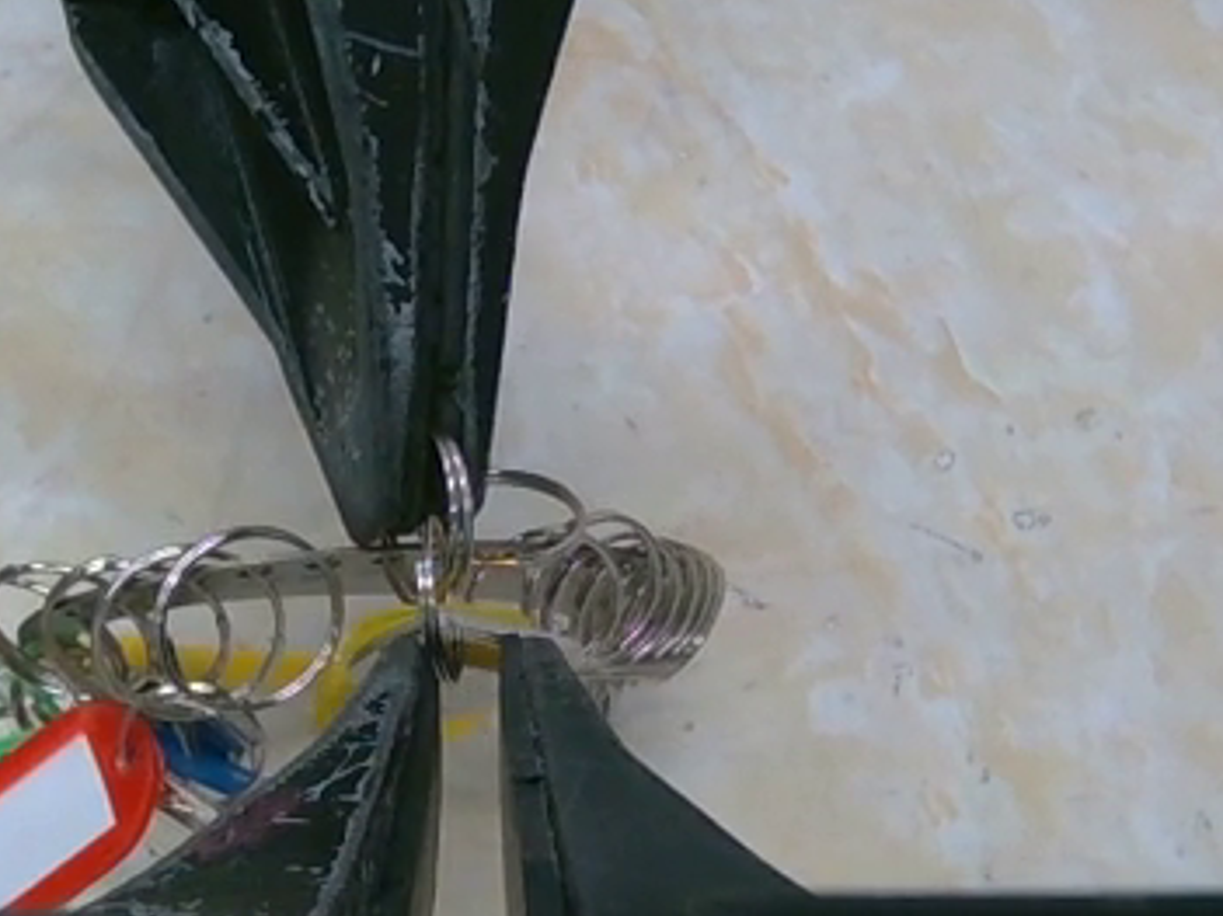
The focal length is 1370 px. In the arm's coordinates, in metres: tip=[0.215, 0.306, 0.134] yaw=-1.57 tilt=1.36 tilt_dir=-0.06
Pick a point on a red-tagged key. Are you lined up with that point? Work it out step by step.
Red-tagged key: pixel (60, 809)
Spot straight below the gripper: (309, 883)
Gap right in the picture ~ -0.043 m
Gap up in the picture ~ -0.010 m (as if seen from straight overhead; perspective puts the point's pixel above the landing spot)
Picture right, in the arm's axes = (cos(yaw), sin(yaw)) = (cos(-1.57), sin(-1.57)) = (0.001, -1.000)
Picture up, in the arm's axes = (-sin(yaw), cos(yaw)) = (1.000, 0.001)
Move = gap right * picture right + gap up * picture up = -0.043 * (0.001, -1.000) + (-0.010) * (1.000, 0.001) = (-0.010, 0.043) m
Target = tip + move = (0.215, 0.306) + (-0.010, 0.043) = (0.205, 0.349) m
Distance to move = sqrt((-0.010)**2 + 0.043**2) = 0.044 m
Lined up (within 0.02 m)? 0.044 >= 0.02, so no
